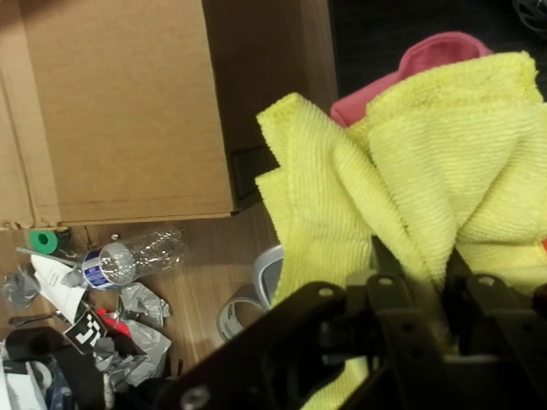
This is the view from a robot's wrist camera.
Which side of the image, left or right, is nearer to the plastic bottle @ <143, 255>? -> left
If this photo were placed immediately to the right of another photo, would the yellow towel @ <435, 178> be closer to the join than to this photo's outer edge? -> no
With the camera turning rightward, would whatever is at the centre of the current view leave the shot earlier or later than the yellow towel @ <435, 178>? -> earlier
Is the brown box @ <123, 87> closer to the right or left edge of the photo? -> left
